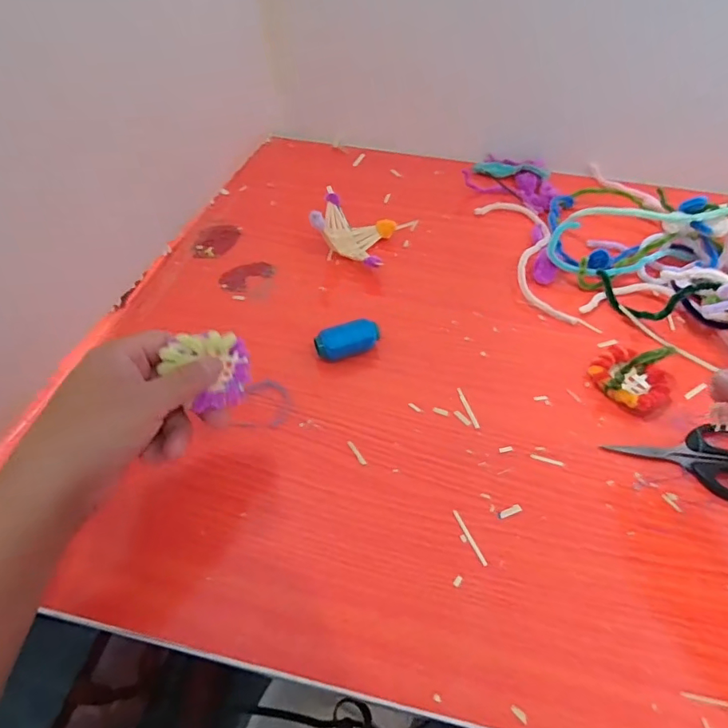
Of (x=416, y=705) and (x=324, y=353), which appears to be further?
(x=324, y=353)

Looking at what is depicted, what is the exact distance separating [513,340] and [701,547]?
20.5 cm

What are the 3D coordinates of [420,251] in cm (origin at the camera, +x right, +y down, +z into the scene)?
(6.1, -12.2, 52.4)

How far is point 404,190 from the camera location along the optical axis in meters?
0.59

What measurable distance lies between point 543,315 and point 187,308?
335 mm

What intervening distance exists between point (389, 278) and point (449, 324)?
87mm

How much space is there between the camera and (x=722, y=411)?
0.32m

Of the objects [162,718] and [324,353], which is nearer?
[324,353]

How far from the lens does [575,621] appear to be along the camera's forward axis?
0.30 metres

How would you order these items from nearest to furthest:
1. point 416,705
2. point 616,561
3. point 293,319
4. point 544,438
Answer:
point 416,705 → point 616,561 → point 544,438 → point 293,319

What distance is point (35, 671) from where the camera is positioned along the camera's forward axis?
86.8 centimetres

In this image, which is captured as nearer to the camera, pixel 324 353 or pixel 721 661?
pixel 721 661

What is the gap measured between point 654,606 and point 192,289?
450mm

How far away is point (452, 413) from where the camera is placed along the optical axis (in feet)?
1.27

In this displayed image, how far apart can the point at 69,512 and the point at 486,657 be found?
0.24 metres

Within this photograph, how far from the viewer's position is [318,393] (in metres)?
0.40

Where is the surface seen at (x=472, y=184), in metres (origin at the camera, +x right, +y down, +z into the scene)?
(0.133, -0.219, 0.588)

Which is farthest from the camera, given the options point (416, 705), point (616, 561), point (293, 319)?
point (293, 319)

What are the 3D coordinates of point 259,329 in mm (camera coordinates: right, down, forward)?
(-97, -32, 444)

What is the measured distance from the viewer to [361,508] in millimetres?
339

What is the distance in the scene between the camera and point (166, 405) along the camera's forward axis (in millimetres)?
282

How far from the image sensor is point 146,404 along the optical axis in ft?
0.90

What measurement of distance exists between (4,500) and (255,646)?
0.16 meters
